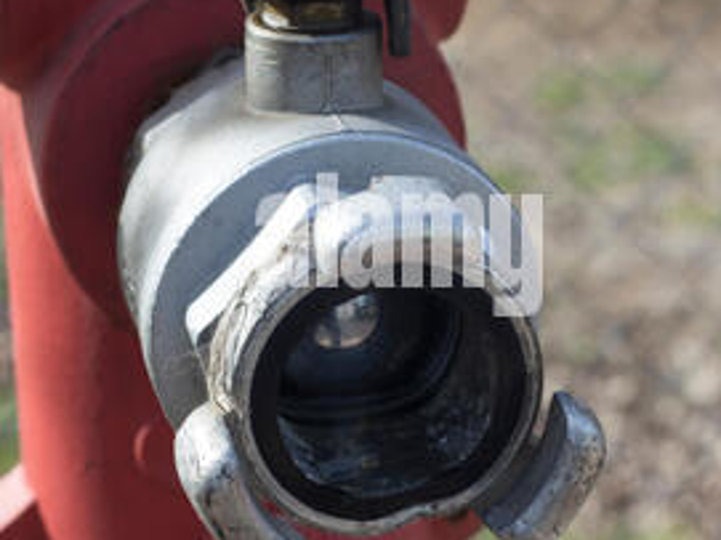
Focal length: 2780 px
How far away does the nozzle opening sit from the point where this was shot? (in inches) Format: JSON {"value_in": 28.2}
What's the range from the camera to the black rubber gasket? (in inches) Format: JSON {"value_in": 26.9}
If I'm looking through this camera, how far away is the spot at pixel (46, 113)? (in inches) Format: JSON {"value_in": 30.3}
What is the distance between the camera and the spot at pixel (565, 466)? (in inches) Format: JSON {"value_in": 26.7}
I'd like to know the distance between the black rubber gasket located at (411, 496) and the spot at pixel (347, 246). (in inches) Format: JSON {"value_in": 3.1}
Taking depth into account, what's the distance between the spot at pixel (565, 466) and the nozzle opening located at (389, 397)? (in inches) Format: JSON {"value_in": 2.3}
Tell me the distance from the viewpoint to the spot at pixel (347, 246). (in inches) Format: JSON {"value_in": 25.0}
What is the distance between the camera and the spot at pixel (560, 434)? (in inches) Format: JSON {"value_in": 26.8}
